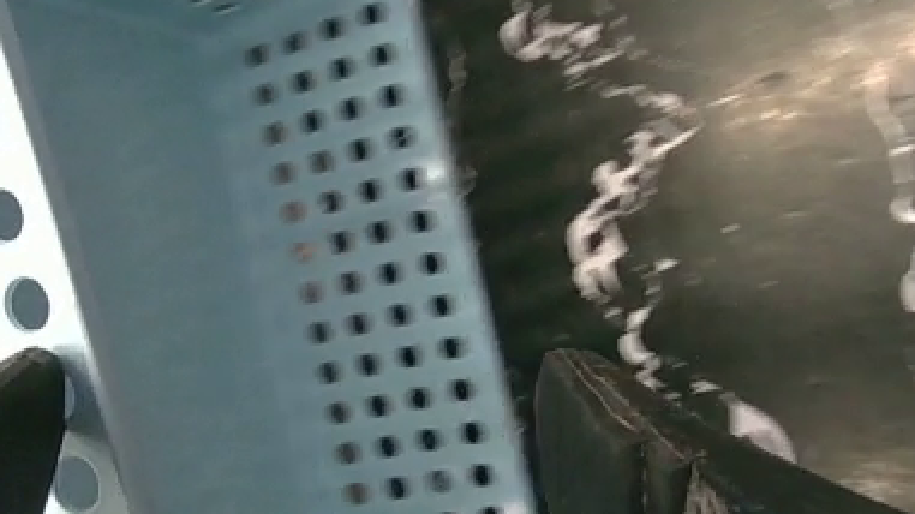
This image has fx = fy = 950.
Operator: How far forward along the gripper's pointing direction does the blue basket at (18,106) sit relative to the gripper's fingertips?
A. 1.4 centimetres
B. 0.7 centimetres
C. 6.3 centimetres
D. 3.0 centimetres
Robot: D
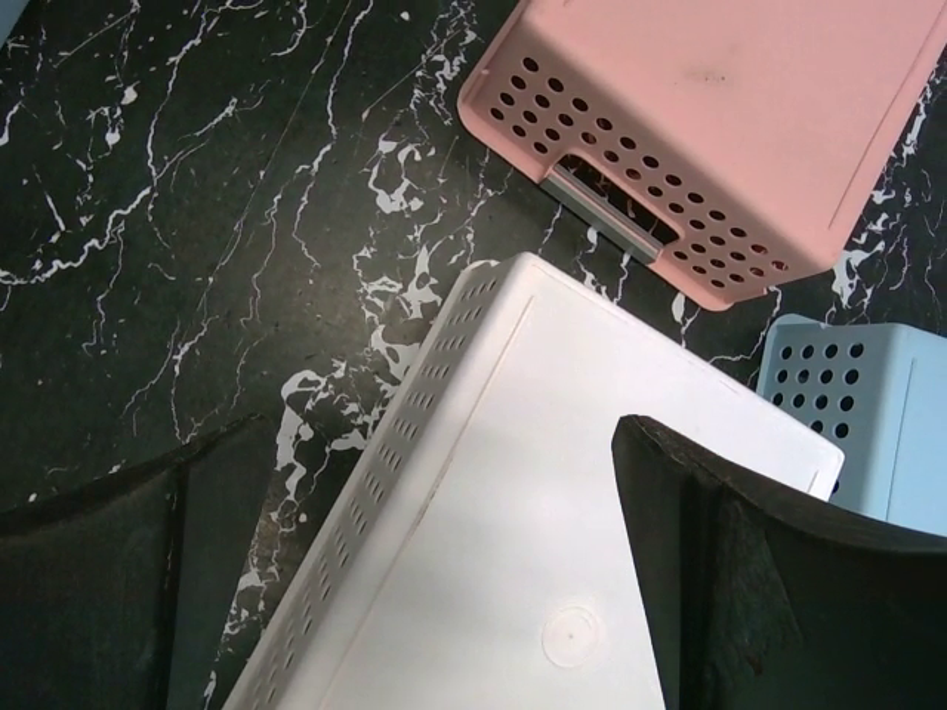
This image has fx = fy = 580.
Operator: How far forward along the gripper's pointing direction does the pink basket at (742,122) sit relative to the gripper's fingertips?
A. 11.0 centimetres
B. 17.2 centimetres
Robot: B
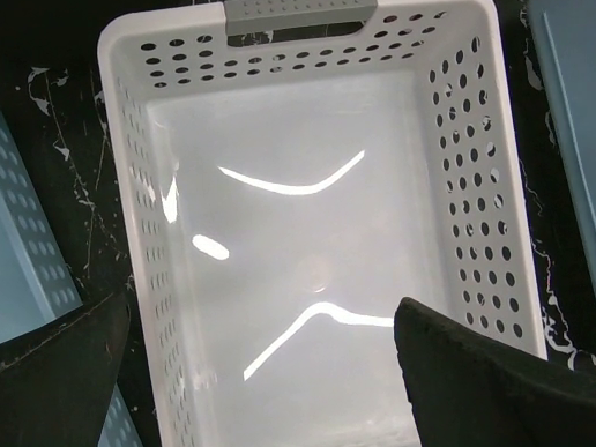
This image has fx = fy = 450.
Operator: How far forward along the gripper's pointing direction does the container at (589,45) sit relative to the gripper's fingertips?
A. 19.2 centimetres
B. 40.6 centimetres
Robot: A
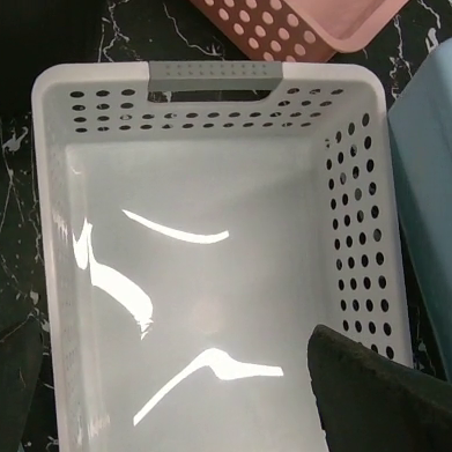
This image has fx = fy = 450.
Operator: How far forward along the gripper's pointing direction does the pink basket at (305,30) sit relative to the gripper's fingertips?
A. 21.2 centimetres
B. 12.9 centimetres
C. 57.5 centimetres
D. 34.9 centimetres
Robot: A
